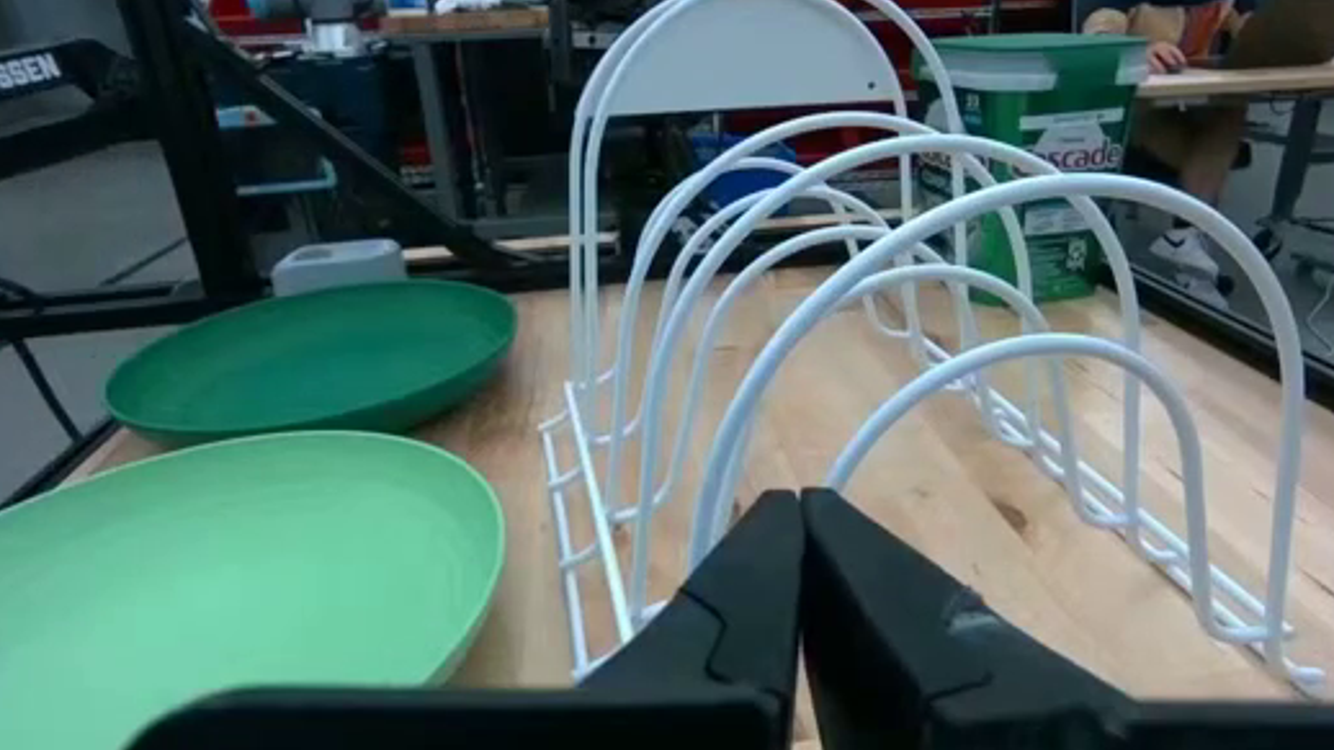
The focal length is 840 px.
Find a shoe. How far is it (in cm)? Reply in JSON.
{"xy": [1180, 248], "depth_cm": 279.1}
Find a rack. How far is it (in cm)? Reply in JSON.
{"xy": [676, 68], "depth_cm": 41.4}
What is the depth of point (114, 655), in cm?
34.0
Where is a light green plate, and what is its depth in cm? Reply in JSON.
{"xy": [269, 560], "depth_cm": 39.5}
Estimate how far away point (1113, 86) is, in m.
0.60
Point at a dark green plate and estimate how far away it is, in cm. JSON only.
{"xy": [361, 356], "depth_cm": 60.2}
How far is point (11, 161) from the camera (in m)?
0.68
